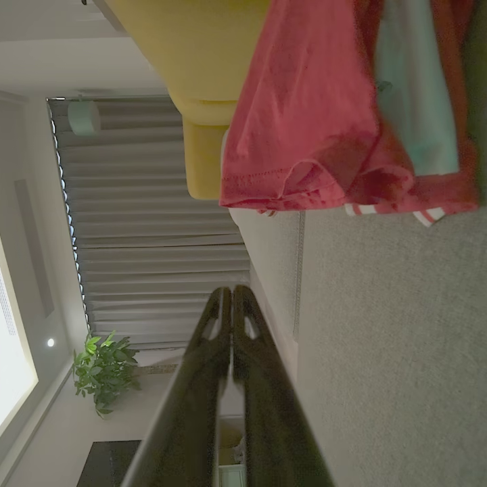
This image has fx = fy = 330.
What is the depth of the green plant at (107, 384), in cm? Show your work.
Physical size ≈ 76.1 cm
Endpoints: (102, 338), (110, 412)
Apparent size = √((110 − 102)² + (412 − 338)²) = 74 px
Depth = focal length × physical size ÷ apparent size = 330 × 76.1 ÷ 74 = 339.4 cm
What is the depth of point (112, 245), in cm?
379.5
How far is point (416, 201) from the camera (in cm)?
14.5
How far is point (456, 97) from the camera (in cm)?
12.6
